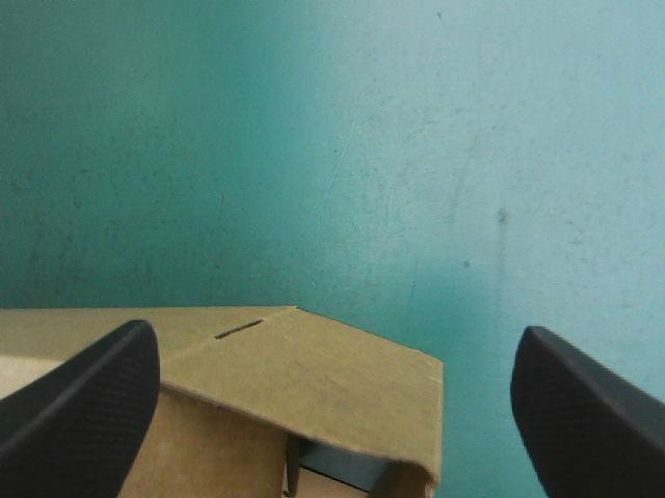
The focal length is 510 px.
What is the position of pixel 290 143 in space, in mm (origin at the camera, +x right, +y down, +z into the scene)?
(-29, -57, 363)

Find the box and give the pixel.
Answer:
(313, 385)

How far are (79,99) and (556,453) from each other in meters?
0.412

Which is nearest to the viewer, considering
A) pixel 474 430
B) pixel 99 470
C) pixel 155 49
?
pixel 99 470

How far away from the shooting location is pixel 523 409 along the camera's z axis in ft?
0.382

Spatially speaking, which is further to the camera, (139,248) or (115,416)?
(139,248)

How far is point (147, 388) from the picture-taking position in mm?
114

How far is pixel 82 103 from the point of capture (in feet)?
1.322

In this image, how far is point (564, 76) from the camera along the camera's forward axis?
0.327m

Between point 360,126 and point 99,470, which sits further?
point 360,126

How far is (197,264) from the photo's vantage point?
14.51 inches

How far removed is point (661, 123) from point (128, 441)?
0.333 metres

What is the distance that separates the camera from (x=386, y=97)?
1.153 feet

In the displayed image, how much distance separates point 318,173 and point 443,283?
112mm

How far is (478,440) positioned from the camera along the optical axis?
31.5cm

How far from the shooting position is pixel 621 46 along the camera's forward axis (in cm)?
32.2

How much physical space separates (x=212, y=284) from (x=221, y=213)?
0.051 metres

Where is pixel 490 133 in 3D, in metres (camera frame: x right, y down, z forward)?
(0.103, -0.059, 0.333)
